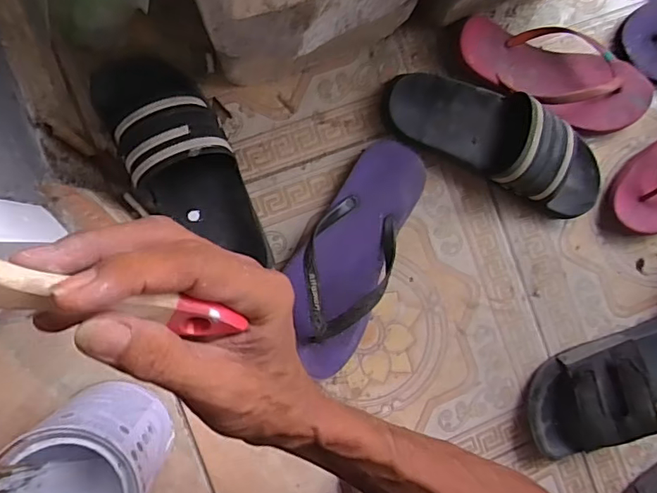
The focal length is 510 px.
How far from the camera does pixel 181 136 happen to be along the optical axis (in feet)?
1.582

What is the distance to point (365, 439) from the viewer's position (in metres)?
0.274

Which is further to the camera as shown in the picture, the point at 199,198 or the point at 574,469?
the point at 574,469

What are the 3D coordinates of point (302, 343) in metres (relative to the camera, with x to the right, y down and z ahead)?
(-0.028, 0.106, 0.557)

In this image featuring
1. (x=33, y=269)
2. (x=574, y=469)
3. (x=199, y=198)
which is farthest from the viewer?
(x=574, y=469)

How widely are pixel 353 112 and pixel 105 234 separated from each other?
0.411 m

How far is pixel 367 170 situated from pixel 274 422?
0.357m

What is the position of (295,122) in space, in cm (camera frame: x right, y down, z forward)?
(-3.6, -13.7, 56.2)

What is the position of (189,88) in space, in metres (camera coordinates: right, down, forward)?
(-0.148, -0.169, 0.547)

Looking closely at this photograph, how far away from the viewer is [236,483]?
48.8 centimetres

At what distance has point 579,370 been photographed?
548 millimetres

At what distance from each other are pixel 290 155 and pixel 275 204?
0.056 m

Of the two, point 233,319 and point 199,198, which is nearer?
point 233,319

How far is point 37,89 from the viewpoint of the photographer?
53.2cm

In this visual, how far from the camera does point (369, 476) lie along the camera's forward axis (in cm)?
28.3

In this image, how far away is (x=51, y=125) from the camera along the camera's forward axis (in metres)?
0.524

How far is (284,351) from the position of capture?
0.238 meters

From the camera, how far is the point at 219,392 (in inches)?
8.42

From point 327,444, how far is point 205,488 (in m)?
0.278

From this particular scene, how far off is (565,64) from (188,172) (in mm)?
455

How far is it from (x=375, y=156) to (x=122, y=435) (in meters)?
0.355

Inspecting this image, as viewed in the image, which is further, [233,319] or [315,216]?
[315,216]

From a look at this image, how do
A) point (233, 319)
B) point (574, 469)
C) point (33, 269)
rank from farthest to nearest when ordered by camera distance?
point (574, 469), point (233, 319), point (33, 269)
